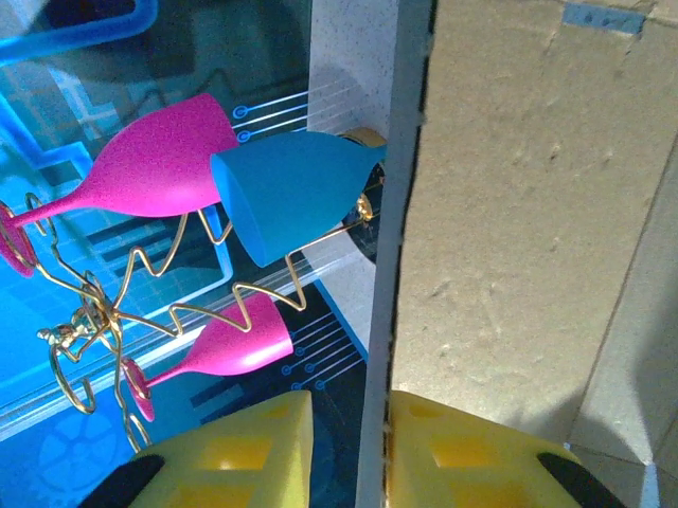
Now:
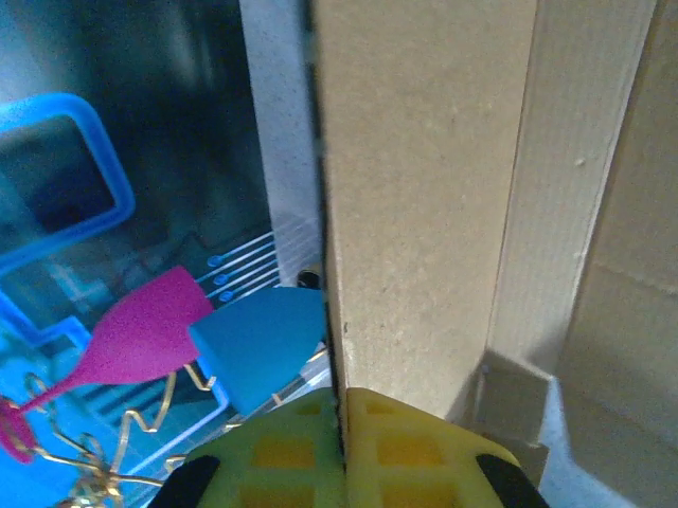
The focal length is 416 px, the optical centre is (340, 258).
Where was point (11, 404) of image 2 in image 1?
[8, 212]
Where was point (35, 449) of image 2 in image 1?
[35, 265]
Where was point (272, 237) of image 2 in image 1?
[307, 99]
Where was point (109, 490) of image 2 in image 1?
[112, 324]
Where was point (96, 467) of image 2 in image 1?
[98, 299]
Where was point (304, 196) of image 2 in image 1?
[356, 42]
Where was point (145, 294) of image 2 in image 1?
[163, 118]
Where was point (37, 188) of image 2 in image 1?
out of view
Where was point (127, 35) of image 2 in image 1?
out of view
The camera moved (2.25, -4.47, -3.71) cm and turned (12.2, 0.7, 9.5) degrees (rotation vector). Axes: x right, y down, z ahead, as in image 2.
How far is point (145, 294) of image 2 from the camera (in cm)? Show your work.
Same point in image 1: (163, 118)
Lens distortion: small
Corrected for the turn = (163, 118) rotated by (-12.2, -0.7, -9.5) degrees = (151, 240)
Parallax in y = 240 - 294 = -54 px
Pixels from centre = 240 - 258 = -18 px
Depth = (focal length × move down - pixels from centre × move ahead) / parallax = (416 × (-4.47) - (-18) × (-3.71)) / (-54) = (-1859.52 - 66.78) / (-54) = -1926.3 / (-54) = 35.7 cm
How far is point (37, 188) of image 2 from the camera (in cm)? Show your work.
Same point in image 1: out of view, so can't triangulate
Depth ≈ 33.9 cm
